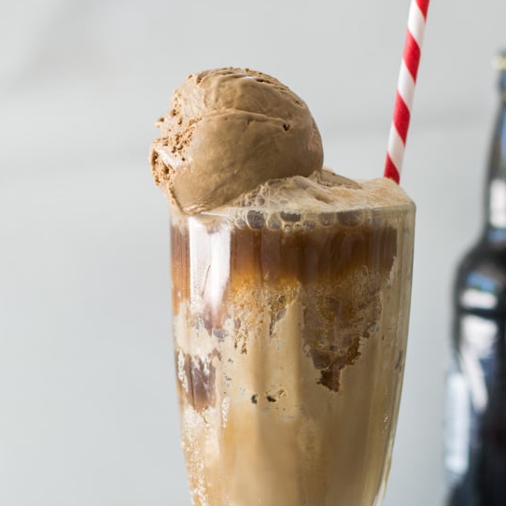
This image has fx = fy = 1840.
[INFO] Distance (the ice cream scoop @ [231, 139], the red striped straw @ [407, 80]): 7 centimeters
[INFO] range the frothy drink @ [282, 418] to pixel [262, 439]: 1 centimeter
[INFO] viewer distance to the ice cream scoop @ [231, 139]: 60 centimeters
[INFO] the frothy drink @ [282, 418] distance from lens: 62 centimeters
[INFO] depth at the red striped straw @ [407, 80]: 63 centimeters
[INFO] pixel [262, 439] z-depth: 62 centimeters
